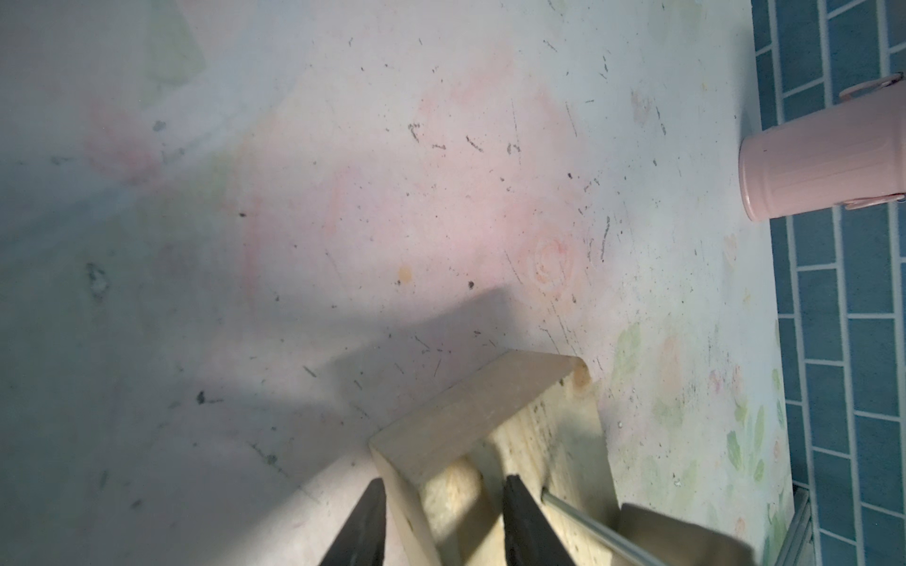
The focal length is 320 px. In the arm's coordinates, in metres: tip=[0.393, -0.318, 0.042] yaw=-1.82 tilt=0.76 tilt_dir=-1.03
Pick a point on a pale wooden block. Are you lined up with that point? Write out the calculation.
Pale wooden block: pixel (514, 421)
Where the gripper would land, going straight down: (442, 483)
Offset right in the picture ≈ 0.019 m
Offset up in the picture ≈ 0.016 m
Picture right, in the arm's axes = (cos(yaw), sin(yaw)) = (cos(-1.82), sin(-1.82)) = (-0.247, -0.969)
Picture up, in the arm's axes = (-sin(yaw), cos(yaw)) = (0.969, -0.247)
Move = offset right · picture right + offset up · picture up = 0.019 · (-0.247, -0.969) + 0.016 · (0.969, -0.247) = (0.011, -0.022) m
New position = tip + move = (0.393, -0.318) + (0.011, -0.022) = (0.404, -0.340) m
Length of the move = √(0.011² + (-0.022)²) = 0.025 m
Lined up (within 0.02 m)? 0.025 ≥ 0.02, so no
